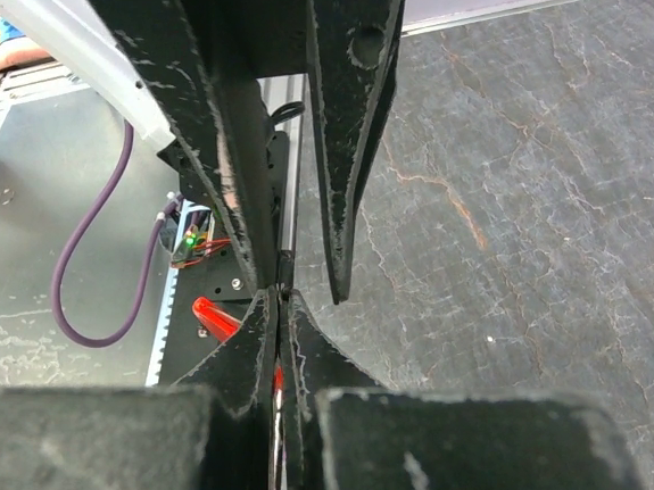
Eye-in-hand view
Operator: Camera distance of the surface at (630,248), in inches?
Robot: Approx. 15.6 in.
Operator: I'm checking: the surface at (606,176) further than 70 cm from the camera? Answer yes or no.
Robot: No.
